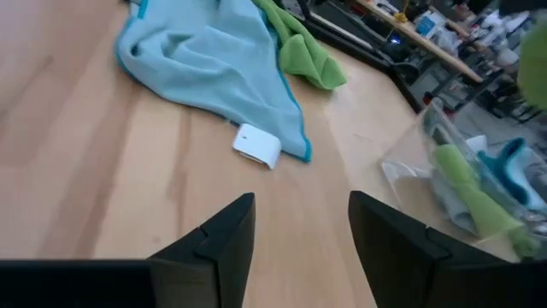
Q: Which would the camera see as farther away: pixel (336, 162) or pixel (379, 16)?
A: That's pixel (379, 16).
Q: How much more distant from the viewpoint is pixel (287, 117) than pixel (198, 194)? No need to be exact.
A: Pixel (287, 117) is farther by 10 centimetres.
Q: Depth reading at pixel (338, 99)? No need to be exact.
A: The depth is 46 centimetres.
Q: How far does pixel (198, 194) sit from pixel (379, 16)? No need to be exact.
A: It's about 247 centimetres.
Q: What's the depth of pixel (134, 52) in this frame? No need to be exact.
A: Maybe 25 centimetres.
